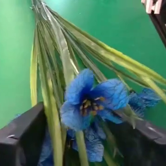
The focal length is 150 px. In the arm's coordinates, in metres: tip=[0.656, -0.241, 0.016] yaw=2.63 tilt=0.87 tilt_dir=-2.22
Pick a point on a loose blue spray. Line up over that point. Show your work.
Loose blue spray: at (90, 101)
Going straight down, the gripper lands at: (75, 110)
Gap right in the image ≈ 0.002 m
Gap up in the image ≈ -0.005 m (measured parallel to the ground, though from here the point appears above the landing spot)
Image right, in the arm's axes = (cos(yaw), sin(yaw)) = (cos(2.63), sin(2.63)) = (-0.872, 0.490)
Image up, in the arm's axes = (-sin(yaw), cos(yaw)) = (-0.490, -0.872)
Move = gap right · image right + gap up · image up = 0.002 · (-0.872, 0.490) + (-0.005) · (-0.490, -0.872) = (0.001, 0.005) m
Target = tip + move = (0.656, -0.241) + (0.001, 0.005) = (0.657, -0.236) m
Distance to move = √(0.001² + 0.005²) = 0.005 m
Lined up before moving (within 0.02 m)? 0.005 < 0.02, so yes
